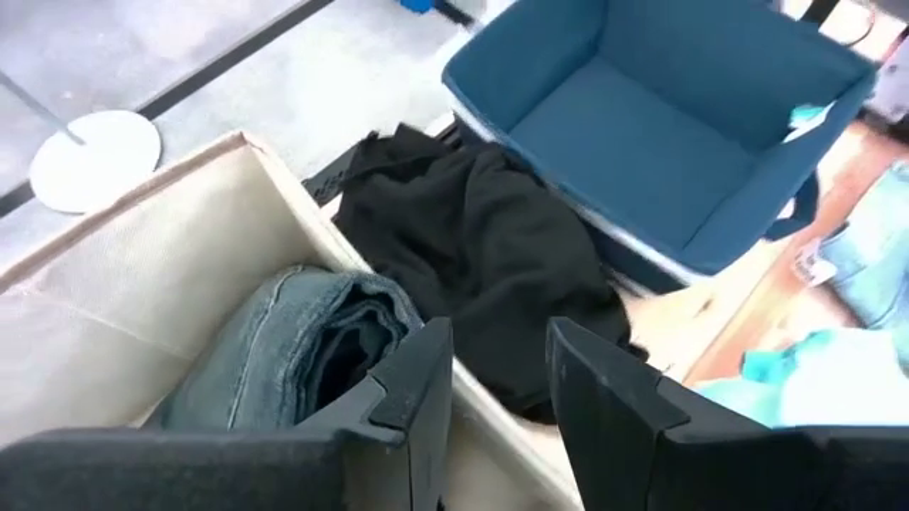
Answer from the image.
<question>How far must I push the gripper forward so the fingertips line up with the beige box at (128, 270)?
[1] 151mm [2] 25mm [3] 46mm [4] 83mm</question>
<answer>1</answer>
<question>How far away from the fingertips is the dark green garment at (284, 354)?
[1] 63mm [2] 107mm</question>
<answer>2</answer>
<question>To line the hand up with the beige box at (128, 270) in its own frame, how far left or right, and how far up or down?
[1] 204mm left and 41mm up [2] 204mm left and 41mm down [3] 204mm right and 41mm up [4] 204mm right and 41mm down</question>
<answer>2</answer>
